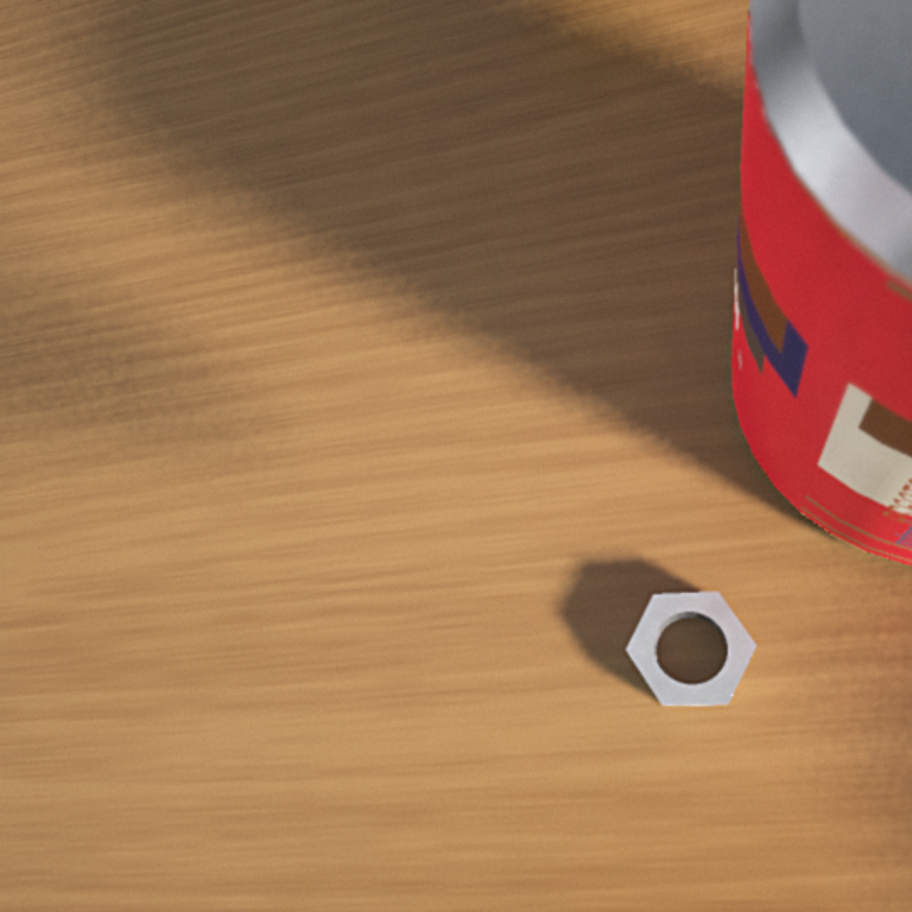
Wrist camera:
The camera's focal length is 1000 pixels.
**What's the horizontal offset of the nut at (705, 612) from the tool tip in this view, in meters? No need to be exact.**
right by 0.05 m

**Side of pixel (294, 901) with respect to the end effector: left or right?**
left

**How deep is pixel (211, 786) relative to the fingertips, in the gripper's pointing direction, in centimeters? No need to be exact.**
~11 cm

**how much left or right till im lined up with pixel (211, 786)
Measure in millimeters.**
left by 40 mm

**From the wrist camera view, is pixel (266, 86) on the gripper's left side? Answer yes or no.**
yes

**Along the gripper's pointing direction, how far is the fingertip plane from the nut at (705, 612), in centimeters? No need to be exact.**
~9 cm

